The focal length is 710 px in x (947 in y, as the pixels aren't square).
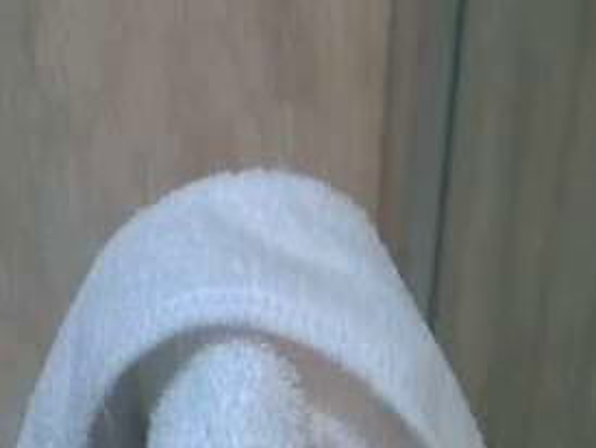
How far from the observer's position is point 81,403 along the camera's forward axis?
0.17 metres

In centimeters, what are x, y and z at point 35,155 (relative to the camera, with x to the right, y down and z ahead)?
(-17.2, -3.4, 44.4)

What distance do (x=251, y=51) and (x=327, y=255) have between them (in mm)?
312

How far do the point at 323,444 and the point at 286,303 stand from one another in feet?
0.09

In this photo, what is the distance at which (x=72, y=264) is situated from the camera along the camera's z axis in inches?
18.78

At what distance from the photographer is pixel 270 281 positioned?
0.571 feet

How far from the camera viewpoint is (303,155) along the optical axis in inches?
20.86

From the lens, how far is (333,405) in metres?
0.17

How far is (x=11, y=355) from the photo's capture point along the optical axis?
0.48 m

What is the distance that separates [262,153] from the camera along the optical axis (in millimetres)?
516

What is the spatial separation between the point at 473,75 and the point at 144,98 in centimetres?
23.9

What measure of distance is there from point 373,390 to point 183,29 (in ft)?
1.09

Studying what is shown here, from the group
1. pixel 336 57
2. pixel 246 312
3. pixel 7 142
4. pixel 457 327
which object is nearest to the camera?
pixel 246 312

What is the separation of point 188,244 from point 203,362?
0.096ft

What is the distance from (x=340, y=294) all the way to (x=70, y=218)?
0.33m

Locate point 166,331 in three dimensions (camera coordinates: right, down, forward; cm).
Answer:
(-3.2, 1.9, 16.5)

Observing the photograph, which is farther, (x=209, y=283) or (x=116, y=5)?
(x=116, y=5)

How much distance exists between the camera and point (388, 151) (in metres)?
0.53

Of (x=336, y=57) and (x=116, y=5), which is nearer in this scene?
(x=116, y=5)

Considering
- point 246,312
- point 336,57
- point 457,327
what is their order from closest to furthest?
point 246,312 → point 336,57 → point 457,327

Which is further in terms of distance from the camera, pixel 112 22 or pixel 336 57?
pixel 336 57

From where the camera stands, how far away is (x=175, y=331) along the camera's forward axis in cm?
16.5

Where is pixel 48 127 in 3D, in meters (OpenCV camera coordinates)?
(-0.163, -0.048, 0.442)
